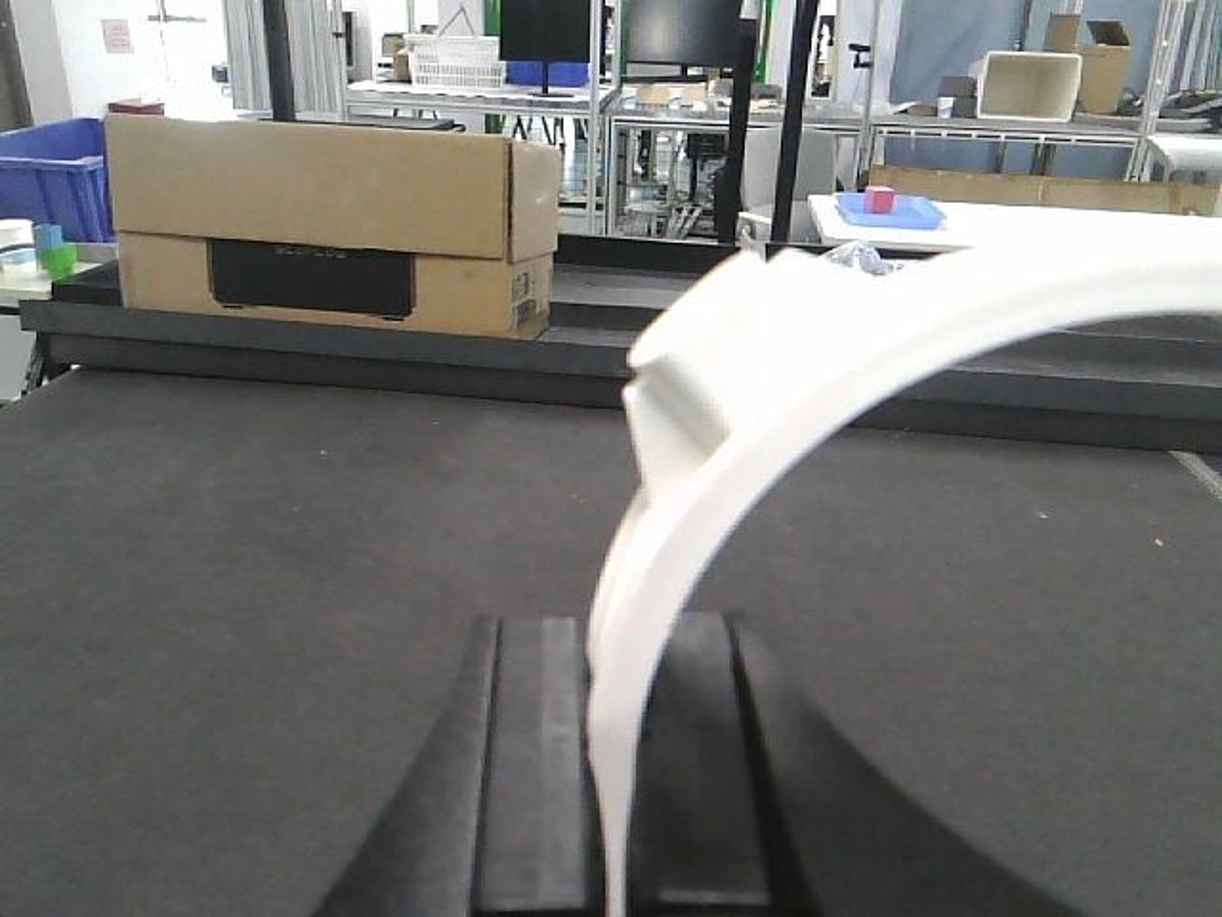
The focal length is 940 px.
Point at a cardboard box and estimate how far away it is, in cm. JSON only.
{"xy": [340, 224], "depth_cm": 103.6}
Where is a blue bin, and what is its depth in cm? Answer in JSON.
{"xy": [58, 172], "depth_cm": 163.4}
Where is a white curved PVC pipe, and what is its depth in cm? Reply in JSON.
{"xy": [757, 367], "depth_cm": 8.8}
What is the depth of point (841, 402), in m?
0.083
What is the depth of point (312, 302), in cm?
107.5
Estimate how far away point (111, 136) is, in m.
1.032
